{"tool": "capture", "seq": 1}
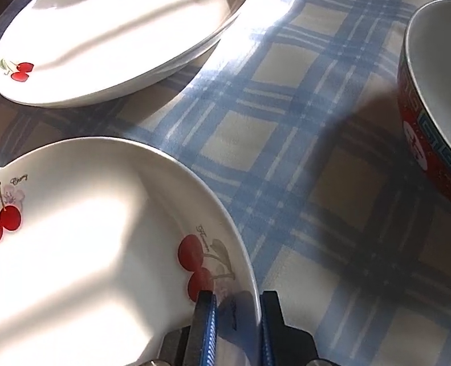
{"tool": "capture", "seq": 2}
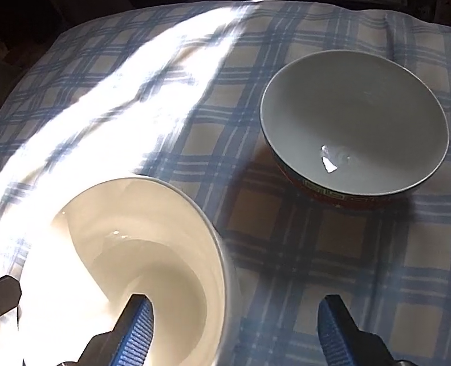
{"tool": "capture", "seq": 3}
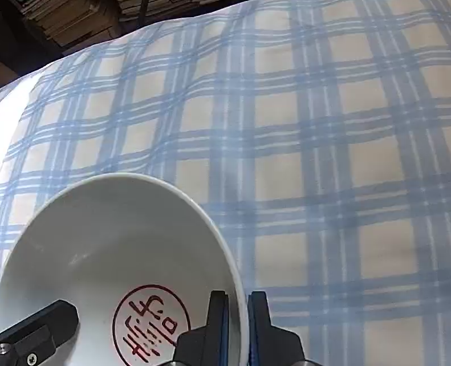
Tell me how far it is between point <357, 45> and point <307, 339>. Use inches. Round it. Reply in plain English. It's about 8 inches.
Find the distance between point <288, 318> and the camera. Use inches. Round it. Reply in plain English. 7 inches from the camera.
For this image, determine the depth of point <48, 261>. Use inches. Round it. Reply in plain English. The camera is 6 inches from point <48, 261>.
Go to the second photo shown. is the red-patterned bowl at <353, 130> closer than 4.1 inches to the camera No.
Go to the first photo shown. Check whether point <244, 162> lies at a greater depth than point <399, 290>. Yes.
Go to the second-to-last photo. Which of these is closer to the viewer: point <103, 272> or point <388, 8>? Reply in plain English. That's point <103, 272>.
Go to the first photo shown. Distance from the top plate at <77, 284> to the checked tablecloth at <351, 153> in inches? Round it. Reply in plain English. 6 inches
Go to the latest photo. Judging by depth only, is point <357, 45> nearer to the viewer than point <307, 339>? No.
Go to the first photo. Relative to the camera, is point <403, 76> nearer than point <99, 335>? Yes.
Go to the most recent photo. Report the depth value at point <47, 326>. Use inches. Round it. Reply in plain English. Roughly 5 inches from the viewpoint.
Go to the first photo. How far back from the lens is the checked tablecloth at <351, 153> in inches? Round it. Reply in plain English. I'd say 6 inches.
